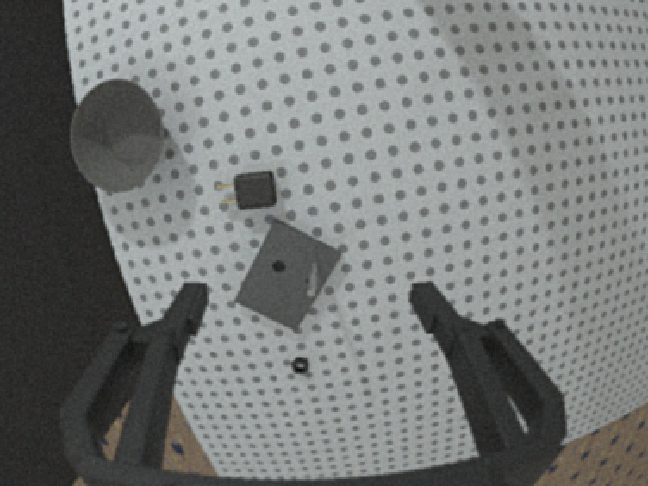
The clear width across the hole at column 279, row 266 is 1.2 centimeters.
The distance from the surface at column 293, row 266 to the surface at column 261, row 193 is 6.8 centimeters.
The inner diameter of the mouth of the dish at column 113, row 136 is 9.2 centimeters.
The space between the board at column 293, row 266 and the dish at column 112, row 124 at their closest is 10.4 centimeters.
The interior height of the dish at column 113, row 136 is 3.3 centimeters.
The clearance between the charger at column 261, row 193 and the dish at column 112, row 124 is 5.3 centimeters.
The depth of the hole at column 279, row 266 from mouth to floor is 0.9 centimeters.
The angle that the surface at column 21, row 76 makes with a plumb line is 0°.
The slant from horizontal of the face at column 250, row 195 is 1°.
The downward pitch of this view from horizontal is 71°.
